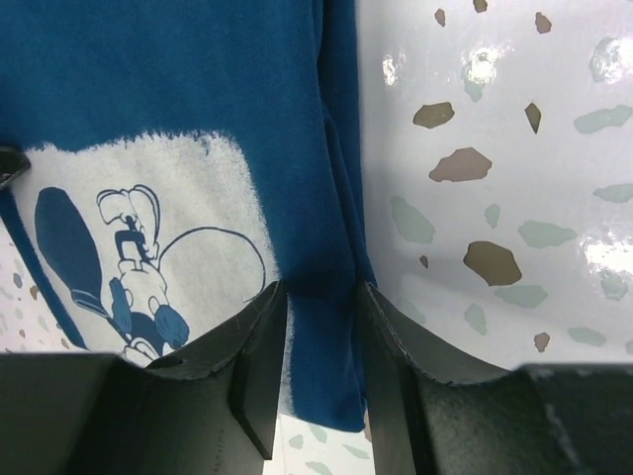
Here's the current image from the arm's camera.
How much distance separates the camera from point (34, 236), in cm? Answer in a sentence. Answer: The z-distance from the camera to point (34, 236) is 22.8 centimeters.
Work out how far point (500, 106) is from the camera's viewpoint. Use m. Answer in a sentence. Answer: The distance between the lens and point (500, 106) is 0.126 meters.
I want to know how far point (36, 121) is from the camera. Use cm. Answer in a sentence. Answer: Point (36, 121) appears at a camera distance of 19.0 centimeters.
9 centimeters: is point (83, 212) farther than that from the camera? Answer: yes
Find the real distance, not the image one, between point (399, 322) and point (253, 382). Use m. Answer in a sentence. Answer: The 3D distance between point (399, 322) and point (253, 382) comes to 0.040 meters.
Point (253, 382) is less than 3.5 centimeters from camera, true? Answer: no
